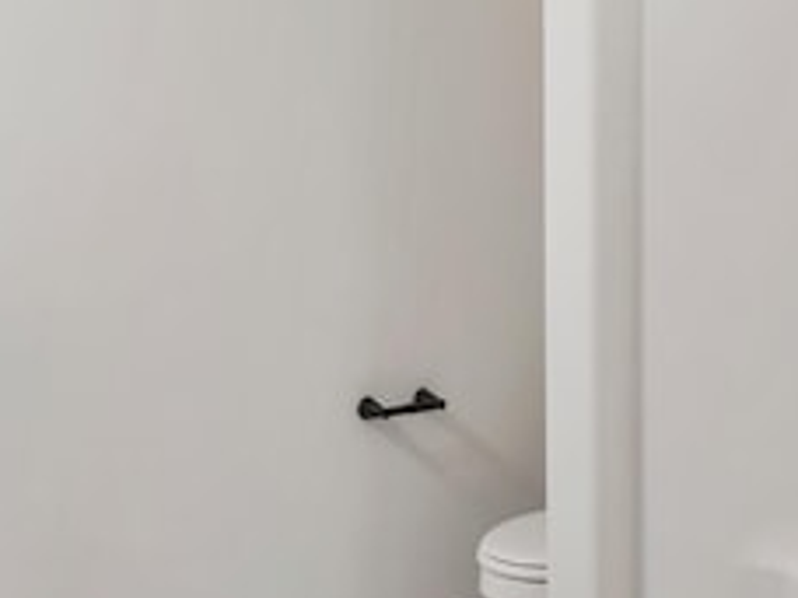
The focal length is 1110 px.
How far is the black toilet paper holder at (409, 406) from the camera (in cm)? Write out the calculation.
Edges: (355, 412), (443, 397)
Physical size ~ 20.1 cm
Size in pixels = sqrt((443 - 355)**2 + (412 - 397)**2) = 89 px
Depth = focal length * physical size / size in pixels = 1110 * 20.1 / 89 = 250.7 cm
